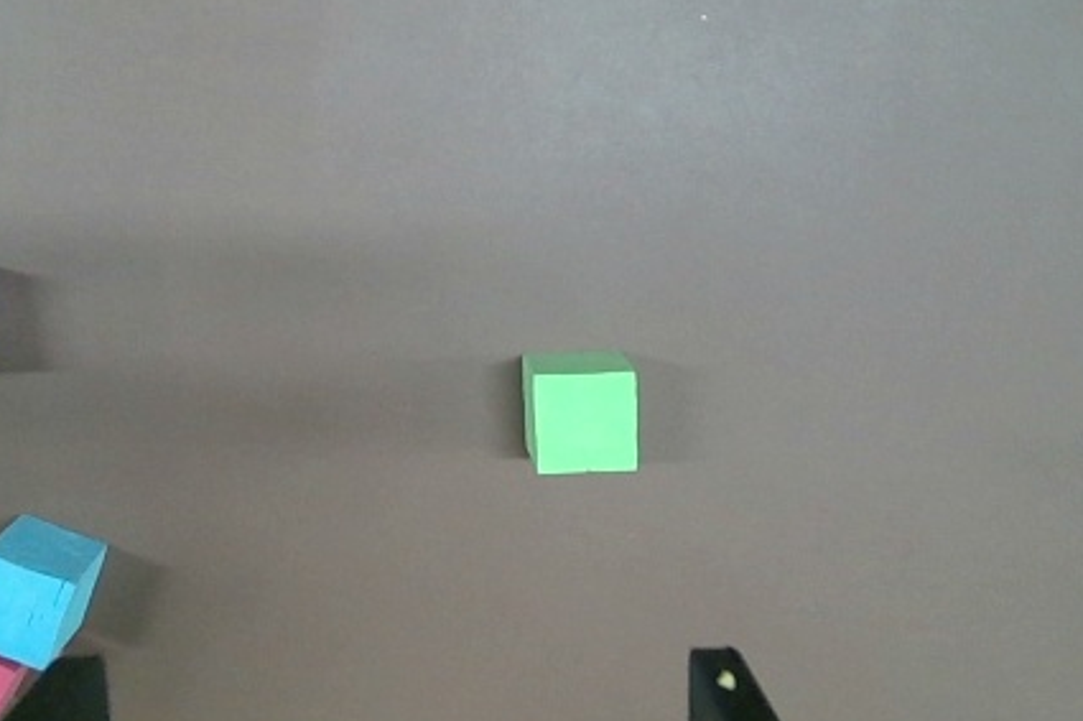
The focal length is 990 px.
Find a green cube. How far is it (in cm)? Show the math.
Position in the image: (577, 391)
Endpoints: (527, 414), (636, 410)
Size in pixels = √((636 − 527)² + (414 − 410)²) = 109 px
Real size ≈ 6.3 cm
Depth = focal length × real size ÷ size in pixels = 990 × 6.3 ÷ 109 = 57.2 cm
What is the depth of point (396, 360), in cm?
62.0
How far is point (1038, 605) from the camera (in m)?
0.649
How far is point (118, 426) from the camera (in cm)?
62.7
